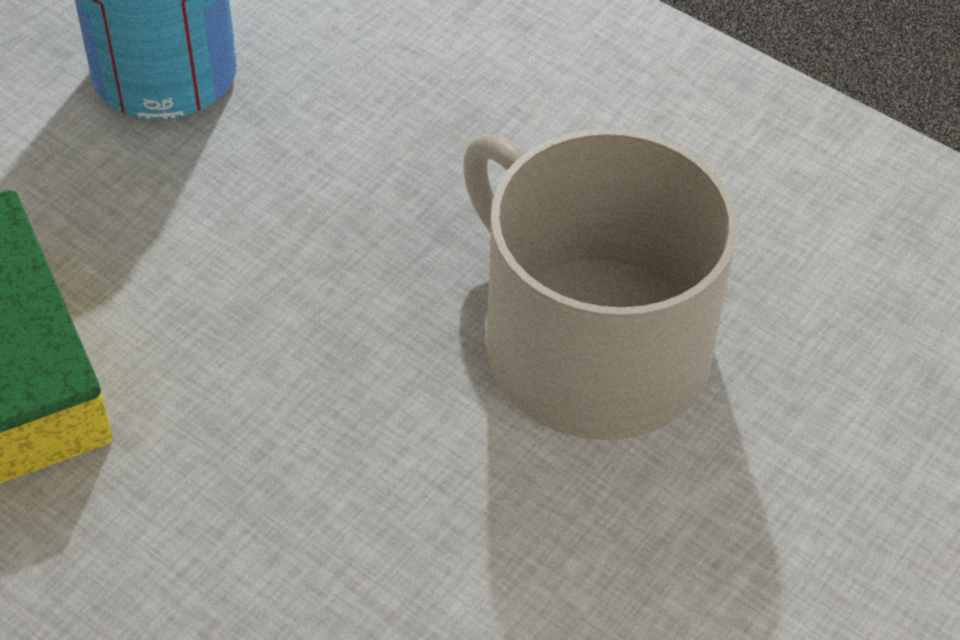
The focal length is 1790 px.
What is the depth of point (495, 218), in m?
0.658
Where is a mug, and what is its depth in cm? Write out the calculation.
Pixel: (607, 253)
Edges: (597, 129), (611, 439)
Span in pixels = sqrt((611 - 597)**2 + (439 - 129)**2) = 310 px
Physical span ~ 12.0 cm
Depth = focal length * physical span / span in pixels = 1790 * 12.0 / 310 = 69.3 cm
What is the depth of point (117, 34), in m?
0.750
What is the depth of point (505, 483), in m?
0.680
